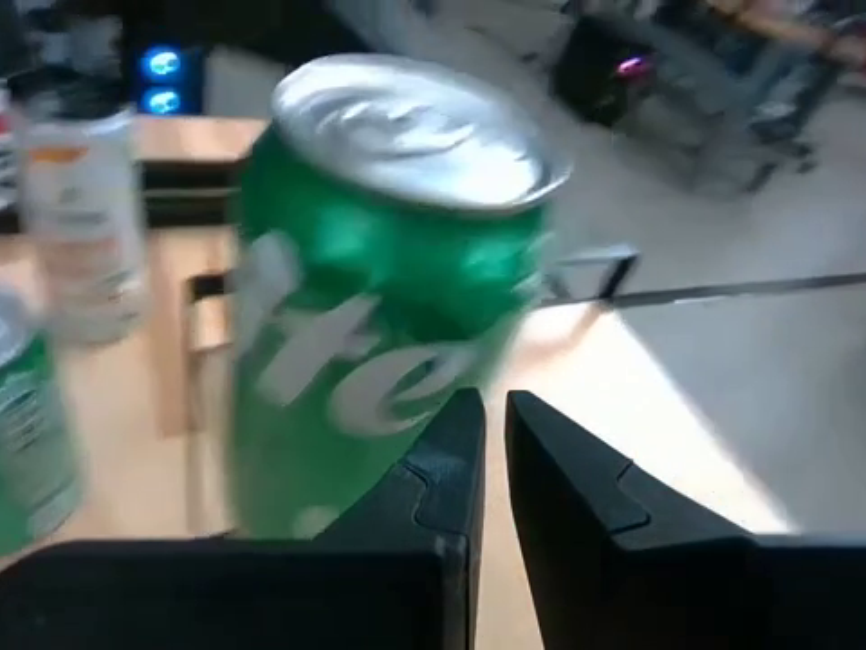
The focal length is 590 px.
Operator: The can @ <385, 307> within 2 cm of the fingers' ends? Return a boolean.
Robot: false
